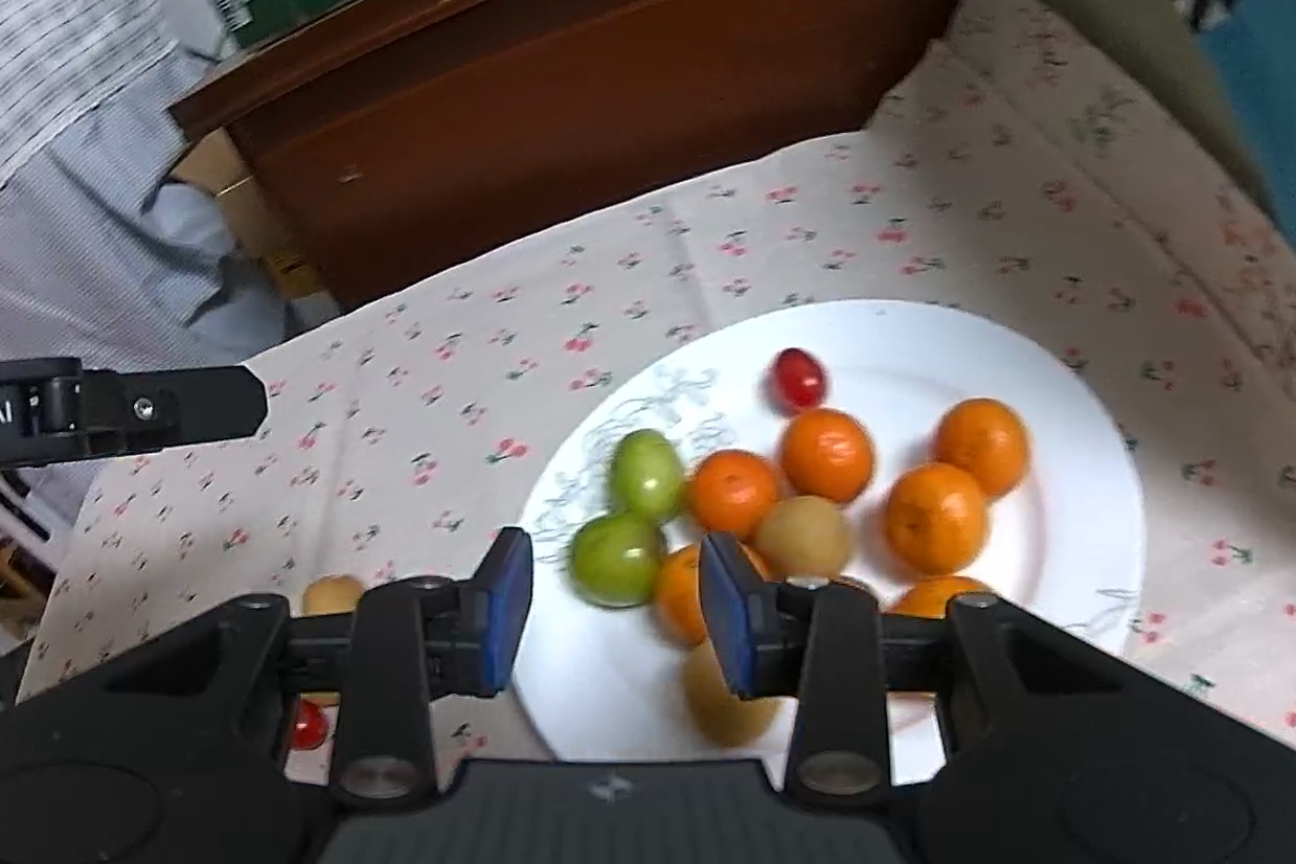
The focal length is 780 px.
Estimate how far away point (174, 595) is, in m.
0.336
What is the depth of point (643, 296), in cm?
36.7
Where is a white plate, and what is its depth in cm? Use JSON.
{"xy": [593, 674], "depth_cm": 22.3}
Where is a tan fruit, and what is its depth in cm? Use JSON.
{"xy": [726, 721], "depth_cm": 18.6}
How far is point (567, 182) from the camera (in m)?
0.455
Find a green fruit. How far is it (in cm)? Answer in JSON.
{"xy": [645, 475], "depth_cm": 25.2}
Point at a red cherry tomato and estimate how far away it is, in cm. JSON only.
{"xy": [796, 376], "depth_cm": 27.0}
